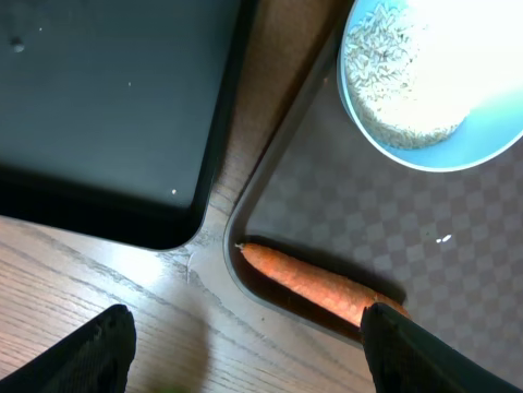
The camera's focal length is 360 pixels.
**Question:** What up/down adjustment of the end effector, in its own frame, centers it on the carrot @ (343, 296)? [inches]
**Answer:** down 3.5

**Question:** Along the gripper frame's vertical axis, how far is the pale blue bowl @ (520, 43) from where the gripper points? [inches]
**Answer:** up 2.5

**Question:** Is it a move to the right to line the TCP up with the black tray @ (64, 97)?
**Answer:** No.

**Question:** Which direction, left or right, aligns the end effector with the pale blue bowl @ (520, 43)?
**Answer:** right

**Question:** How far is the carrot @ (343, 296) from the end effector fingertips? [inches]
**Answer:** 6.2

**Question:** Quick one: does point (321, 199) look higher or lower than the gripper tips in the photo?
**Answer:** Higher.

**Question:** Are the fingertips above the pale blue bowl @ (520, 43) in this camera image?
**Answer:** No.

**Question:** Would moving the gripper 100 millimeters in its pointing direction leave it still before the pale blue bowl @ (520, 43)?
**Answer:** Yes.

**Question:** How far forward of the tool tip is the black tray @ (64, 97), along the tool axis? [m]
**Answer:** 0.152

